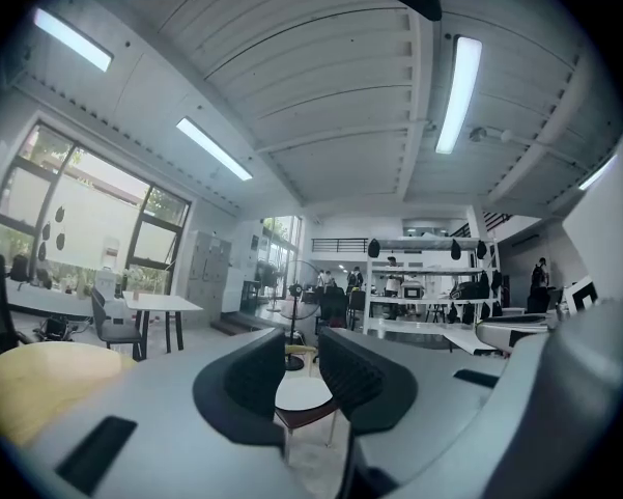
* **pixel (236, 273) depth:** 4.3 meters.
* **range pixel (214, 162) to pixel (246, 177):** 1.0 meters.
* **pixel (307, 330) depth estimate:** 3.3 meters.
